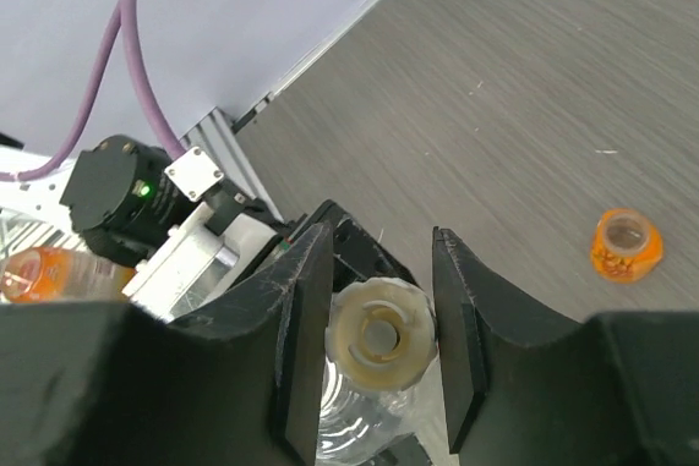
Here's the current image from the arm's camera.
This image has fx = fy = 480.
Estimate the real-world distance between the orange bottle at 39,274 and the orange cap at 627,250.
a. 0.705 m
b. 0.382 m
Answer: a
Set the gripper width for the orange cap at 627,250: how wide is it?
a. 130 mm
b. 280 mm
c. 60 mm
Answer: c
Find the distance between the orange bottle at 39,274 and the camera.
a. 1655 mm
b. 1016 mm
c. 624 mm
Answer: c
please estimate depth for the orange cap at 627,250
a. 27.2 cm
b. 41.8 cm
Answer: b
